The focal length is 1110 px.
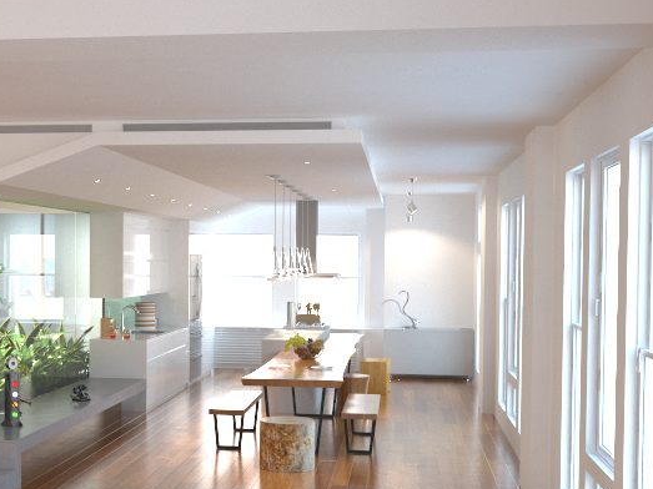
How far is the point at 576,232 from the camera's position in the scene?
24.4 feet

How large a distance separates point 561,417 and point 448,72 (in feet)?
9.19

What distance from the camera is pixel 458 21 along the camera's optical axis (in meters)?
4.26

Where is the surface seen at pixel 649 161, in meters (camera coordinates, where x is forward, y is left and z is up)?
(5.40, -1.51, 0.39)

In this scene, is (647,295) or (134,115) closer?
(647,295)

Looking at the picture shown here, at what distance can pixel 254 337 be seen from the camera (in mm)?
17448

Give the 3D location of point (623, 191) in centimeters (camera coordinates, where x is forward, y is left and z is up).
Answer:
(554, -143, 25)

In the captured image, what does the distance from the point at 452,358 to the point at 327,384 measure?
6.99 m

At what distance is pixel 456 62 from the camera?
216 inches

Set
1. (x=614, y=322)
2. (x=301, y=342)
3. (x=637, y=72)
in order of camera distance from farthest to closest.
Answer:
1. (x=301, y=342)
2. (x=614, y=322)
3. (x=637, y=72)

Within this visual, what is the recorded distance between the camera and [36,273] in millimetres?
10634

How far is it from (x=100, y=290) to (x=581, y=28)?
29.5 ft

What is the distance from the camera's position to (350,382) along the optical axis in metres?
12.2

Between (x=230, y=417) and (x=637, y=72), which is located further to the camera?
(x=230, y=417)

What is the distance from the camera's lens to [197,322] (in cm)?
1544

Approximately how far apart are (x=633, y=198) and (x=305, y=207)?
9501 mm

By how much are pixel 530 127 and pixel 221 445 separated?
13.4ft

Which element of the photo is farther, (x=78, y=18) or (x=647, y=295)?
(x=647, y=295)

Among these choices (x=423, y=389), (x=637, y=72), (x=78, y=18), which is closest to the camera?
(x=78, y=18)

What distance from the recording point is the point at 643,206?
5395 mm

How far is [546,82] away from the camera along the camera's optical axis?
6.12 m

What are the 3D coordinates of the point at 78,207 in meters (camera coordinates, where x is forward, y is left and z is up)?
(11.39, 2.59, 0.39)

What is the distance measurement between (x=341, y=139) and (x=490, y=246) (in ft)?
18.7
